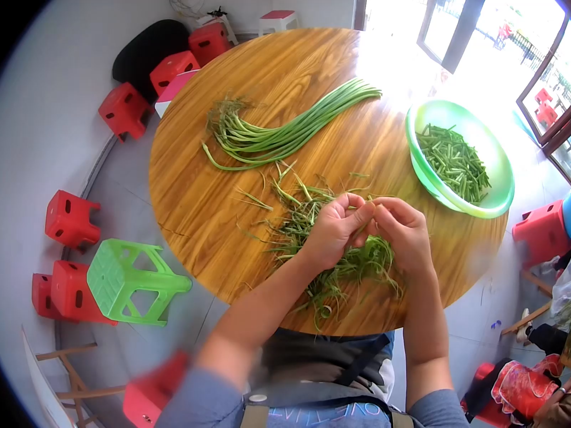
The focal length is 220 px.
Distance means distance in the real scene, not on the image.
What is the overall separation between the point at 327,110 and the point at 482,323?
1478 mm

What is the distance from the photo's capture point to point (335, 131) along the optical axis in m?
0.455

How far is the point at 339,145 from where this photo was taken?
1.447 ft

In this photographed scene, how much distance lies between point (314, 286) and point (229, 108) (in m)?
0.449

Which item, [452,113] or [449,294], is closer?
[449,294]

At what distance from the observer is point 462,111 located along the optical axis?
0.359 metres

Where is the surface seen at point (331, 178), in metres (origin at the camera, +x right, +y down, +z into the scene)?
(0.089, -0.069, 0.415)

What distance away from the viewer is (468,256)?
0.329 metres

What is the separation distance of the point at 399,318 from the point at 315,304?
15.9 centimetres

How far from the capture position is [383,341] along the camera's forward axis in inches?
17.54

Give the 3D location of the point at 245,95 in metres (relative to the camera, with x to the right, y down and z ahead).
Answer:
(-0.114, -0.325, 0.531)

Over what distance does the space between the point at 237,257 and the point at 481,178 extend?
0.575 metres

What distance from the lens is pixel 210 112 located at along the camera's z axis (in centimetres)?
51.8

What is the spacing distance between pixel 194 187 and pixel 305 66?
1.554 feet

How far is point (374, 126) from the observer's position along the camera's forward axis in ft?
1.479

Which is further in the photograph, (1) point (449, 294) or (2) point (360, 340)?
(2) point (360, 340)

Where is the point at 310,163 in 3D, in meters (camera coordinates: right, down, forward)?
(0.050, -0.102, 0.434)

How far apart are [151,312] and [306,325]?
94.9cm

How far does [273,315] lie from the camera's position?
0.974 ft

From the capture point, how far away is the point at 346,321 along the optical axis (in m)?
0.327
